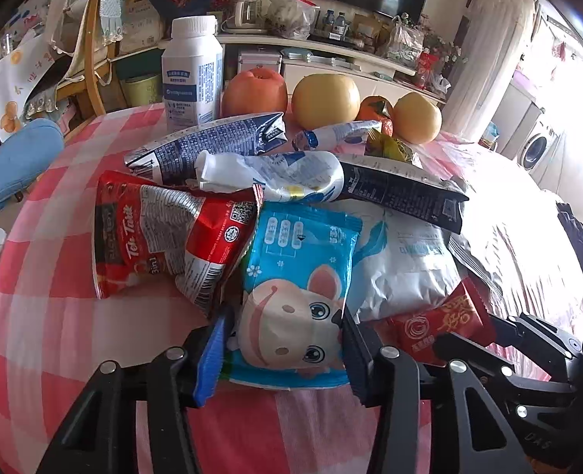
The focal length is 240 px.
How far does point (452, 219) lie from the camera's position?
0.142 metres

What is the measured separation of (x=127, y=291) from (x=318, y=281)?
0.119 metres

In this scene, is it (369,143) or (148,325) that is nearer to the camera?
(148,325)

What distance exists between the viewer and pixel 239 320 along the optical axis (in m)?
0.100

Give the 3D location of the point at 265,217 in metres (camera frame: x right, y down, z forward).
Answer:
(-0.014, -0.011, 0.132)

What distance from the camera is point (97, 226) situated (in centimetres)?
10.3

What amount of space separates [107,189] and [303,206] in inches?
4.54

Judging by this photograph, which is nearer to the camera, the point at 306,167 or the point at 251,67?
the point at 306,167

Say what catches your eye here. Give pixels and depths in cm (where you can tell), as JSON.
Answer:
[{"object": "cartoon animal", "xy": [296, 301], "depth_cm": 10.6}, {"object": "crushed white bottle", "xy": [277, 176], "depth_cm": 13.7}, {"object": "white jar", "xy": [191, 71], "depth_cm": 15.8}, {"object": "pink checked tablecloth", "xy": [71, 340]}, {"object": "red tea sachet bag", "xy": [160, 238], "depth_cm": 11.2}, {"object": "apple", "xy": [254, 91], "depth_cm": 20.7}]

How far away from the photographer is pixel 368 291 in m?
0.129

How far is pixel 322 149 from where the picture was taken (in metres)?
0.206

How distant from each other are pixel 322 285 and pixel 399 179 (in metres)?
0.100

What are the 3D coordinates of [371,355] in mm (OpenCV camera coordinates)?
(29, 42, 75)

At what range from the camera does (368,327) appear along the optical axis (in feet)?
0.302

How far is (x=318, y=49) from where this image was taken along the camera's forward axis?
0.962 metres

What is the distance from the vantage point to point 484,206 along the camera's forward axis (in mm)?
227

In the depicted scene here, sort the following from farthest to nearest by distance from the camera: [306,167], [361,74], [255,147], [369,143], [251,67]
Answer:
[361,74] > [251,67] > [369,143] > [255,147] > [306,167]

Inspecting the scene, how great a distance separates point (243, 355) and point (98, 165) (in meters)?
0.248
